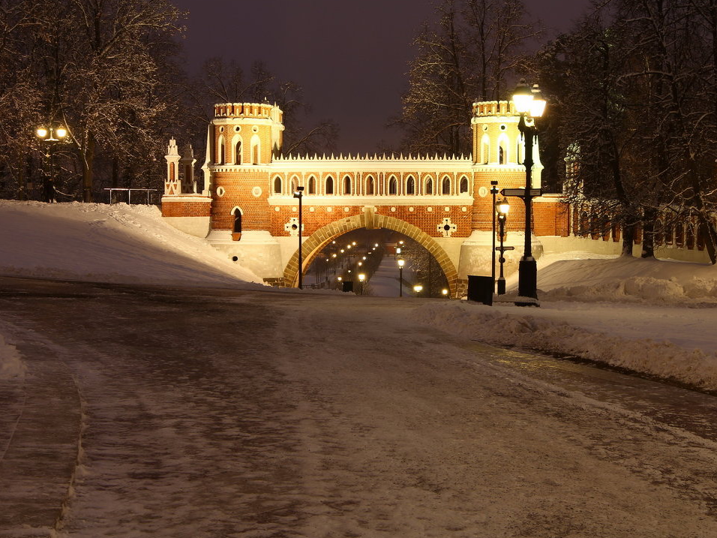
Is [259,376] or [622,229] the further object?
[622,229]

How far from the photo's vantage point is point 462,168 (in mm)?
47356

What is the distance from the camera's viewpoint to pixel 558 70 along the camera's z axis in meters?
54.4

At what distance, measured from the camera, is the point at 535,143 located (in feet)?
165

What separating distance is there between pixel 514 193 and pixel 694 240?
17688 millimetres

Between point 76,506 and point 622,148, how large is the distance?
33554 mm

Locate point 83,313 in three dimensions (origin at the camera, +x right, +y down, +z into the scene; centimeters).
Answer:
(-459, 74, 1548)

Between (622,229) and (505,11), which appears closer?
(622,229)

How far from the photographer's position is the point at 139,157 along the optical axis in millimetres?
47969

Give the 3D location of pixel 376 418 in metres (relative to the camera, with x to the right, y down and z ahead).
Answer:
(0.15, 1.24, 7.70)

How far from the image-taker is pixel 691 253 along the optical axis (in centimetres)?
3505

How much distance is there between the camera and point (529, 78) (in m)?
52.1

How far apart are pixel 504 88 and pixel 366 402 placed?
1827 inches

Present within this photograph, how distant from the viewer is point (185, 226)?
47266mm

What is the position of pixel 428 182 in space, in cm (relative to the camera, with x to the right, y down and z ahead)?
(362, -445, 4777)

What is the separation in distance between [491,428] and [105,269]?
23.7 m

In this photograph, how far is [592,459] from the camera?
6.43 metres

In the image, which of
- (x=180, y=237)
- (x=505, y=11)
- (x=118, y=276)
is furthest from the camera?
(x=505, y=11)

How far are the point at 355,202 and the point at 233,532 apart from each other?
42.9m

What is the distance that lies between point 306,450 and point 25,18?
40834 millimetres

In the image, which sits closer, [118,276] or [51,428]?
[51,428]

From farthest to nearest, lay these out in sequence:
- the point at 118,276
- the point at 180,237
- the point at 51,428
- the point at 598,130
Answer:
the point at 180,237 > the point at 598,130 > the point at 118,276 > the point at 51,428

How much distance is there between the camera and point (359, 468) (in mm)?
6075
